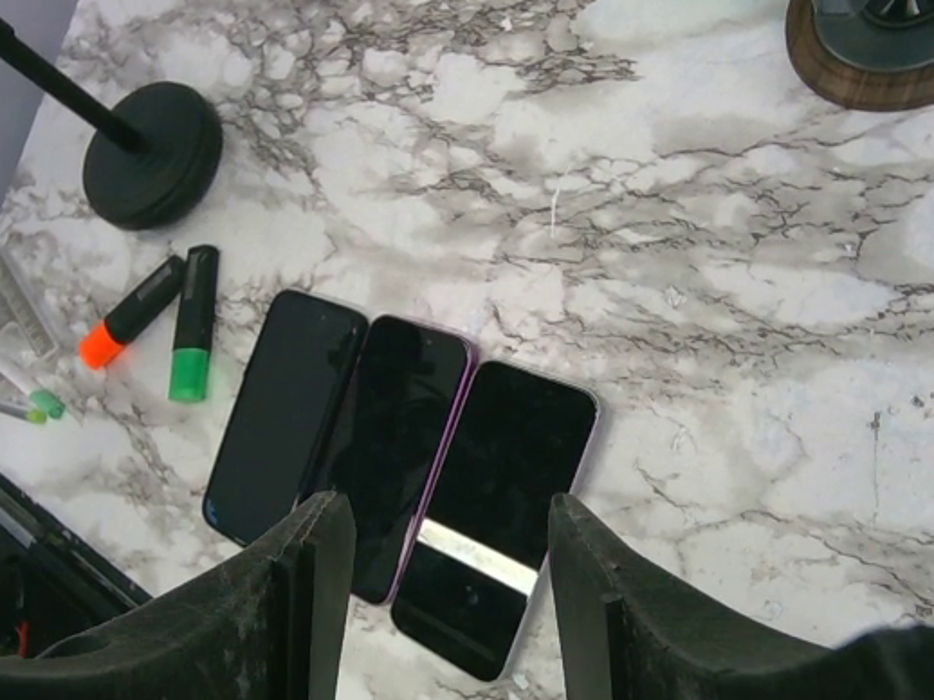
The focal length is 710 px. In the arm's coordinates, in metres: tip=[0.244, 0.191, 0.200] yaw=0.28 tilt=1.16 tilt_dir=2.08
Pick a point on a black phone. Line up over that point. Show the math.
Black phone: pixel (410, 377)
Where the gripper would land: (664, 547)
Gap right in the picture ≈ -0.122 m
Gap up in the picture ≈ 0.092 m
Picture right, in the arm's axes = (cos(yaw), sin(yaw)) = (cos(0.28), sin(0.28)) = (0.961, 0.276)
Picture up, in the arm's axes = (-sin(yaw), cos(yaw)) = (-0.276, 0.961)
Move = gap right · picture right + gap up · picture up = -0.122 · (0.961, 0.276) + 0.092 · (-0.276, 0.961) = (-0.143, 0.055) m
Goal = tip + move = (0.244, 0.191) + (-0.143, 0.055) = (0.101, 0.246) m
Length of the move = √((-0.143)² + 0.055²) = 0.153 m
Lined up before the move (within 0.02 m)? 0.153 ≥ 0.02, so no
